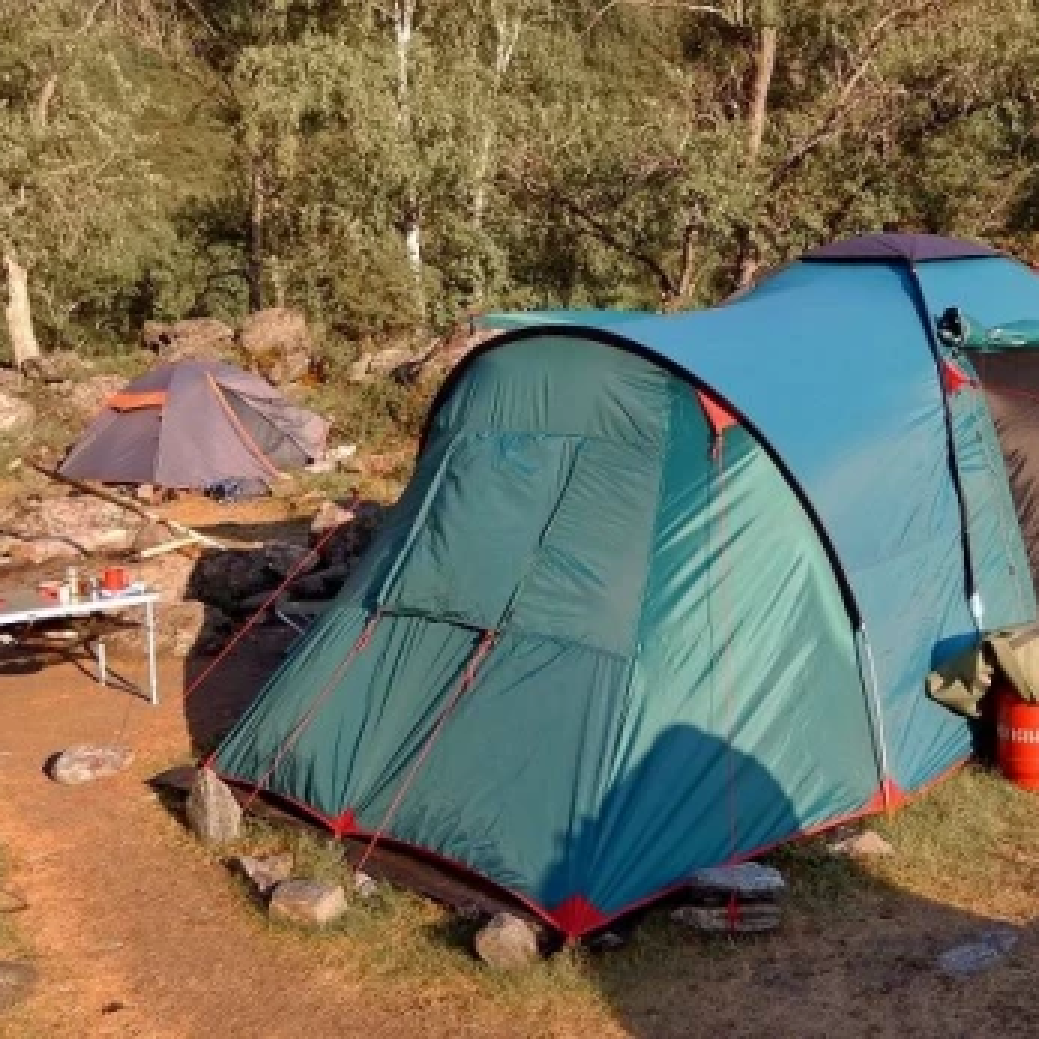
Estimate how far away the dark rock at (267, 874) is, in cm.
707.4
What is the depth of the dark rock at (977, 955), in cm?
605.9
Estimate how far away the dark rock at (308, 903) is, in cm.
664.8
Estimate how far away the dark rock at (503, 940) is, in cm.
612.9
